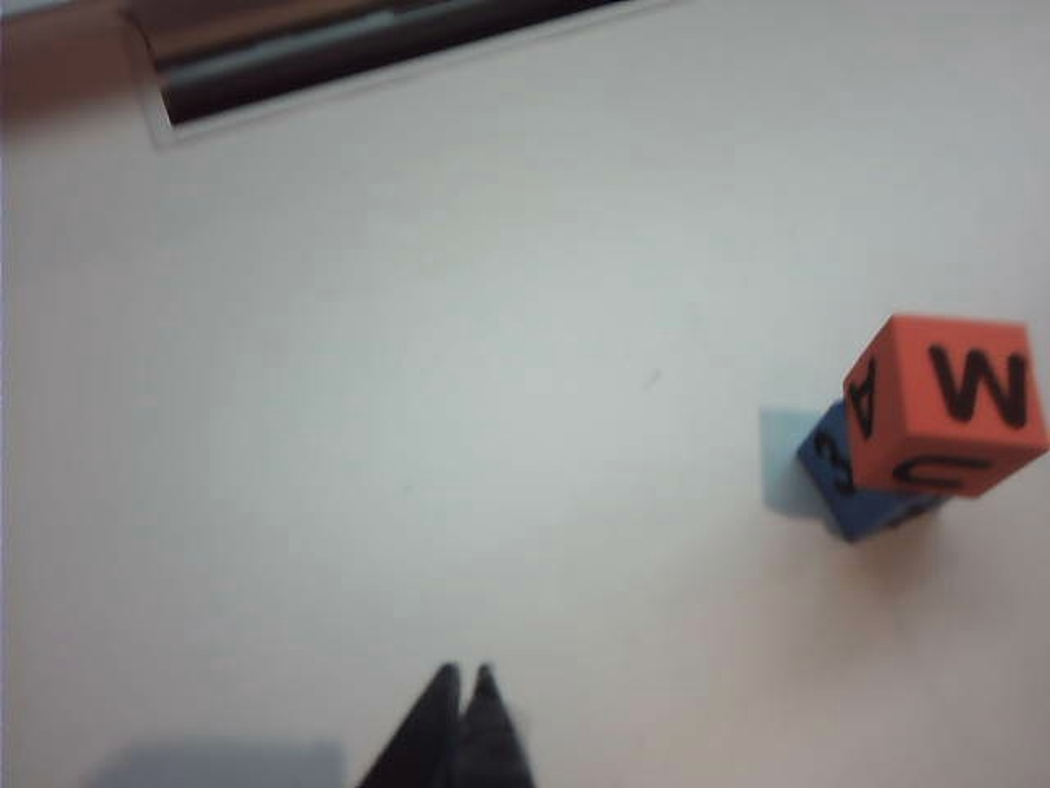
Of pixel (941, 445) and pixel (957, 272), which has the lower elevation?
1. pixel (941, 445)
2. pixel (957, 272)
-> 2
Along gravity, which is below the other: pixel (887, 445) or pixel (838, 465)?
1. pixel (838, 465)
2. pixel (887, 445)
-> 1
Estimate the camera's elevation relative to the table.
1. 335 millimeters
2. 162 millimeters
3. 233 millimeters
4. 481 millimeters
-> 1
